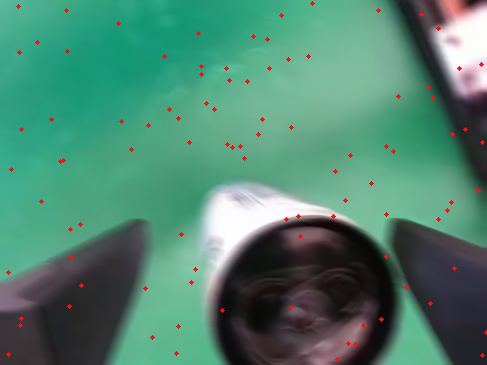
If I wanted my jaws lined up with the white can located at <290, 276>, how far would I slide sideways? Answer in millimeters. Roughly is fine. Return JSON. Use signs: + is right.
{"right_mm": 4}
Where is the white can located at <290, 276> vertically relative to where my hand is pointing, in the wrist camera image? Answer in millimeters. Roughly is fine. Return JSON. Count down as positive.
{"down_mm": 10}
